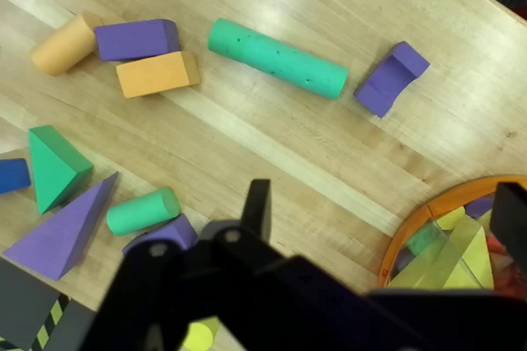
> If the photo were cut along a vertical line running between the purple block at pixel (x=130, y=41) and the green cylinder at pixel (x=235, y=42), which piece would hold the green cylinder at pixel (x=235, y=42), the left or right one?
right
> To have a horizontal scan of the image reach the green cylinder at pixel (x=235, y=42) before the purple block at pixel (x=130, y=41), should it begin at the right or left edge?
right
